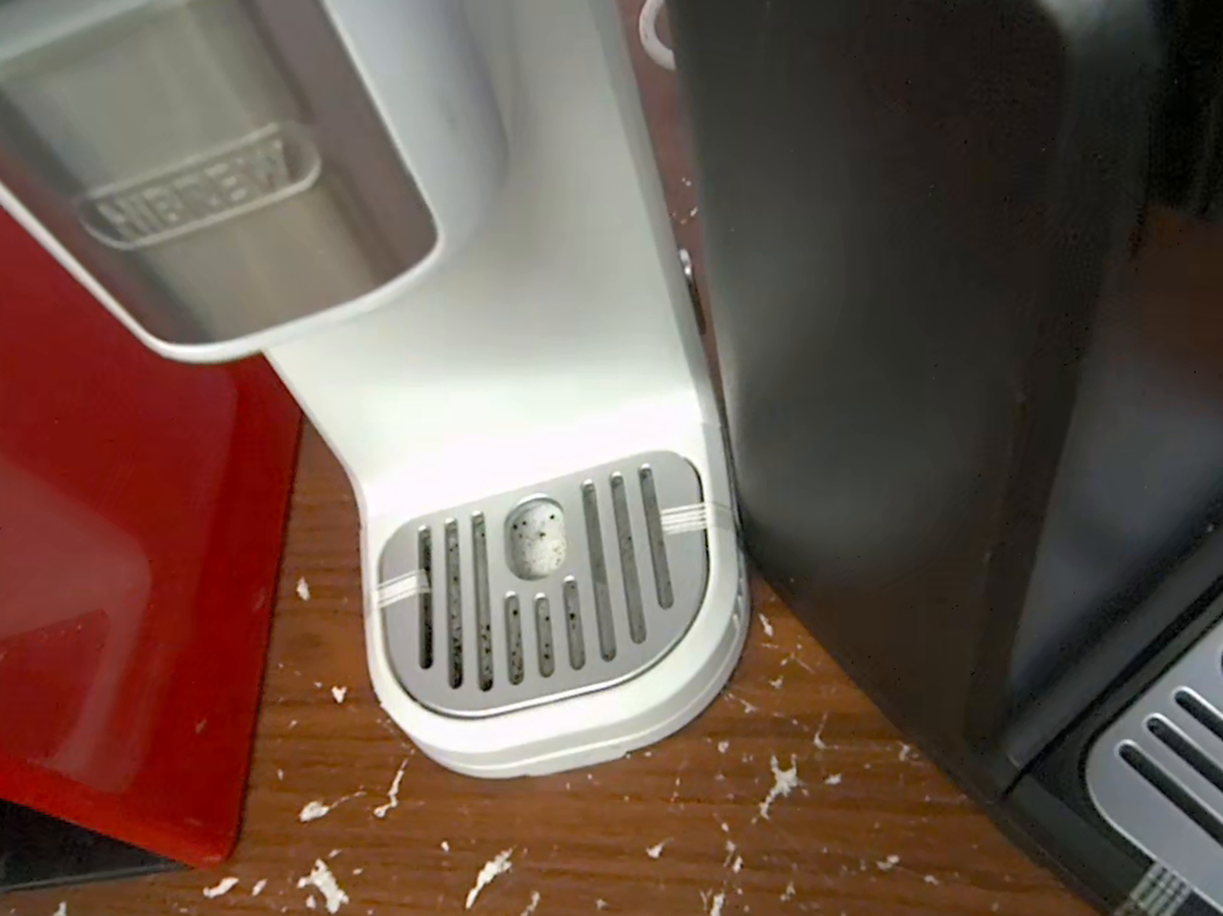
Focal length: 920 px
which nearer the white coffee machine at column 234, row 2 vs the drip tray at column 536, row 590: the white coffee machine
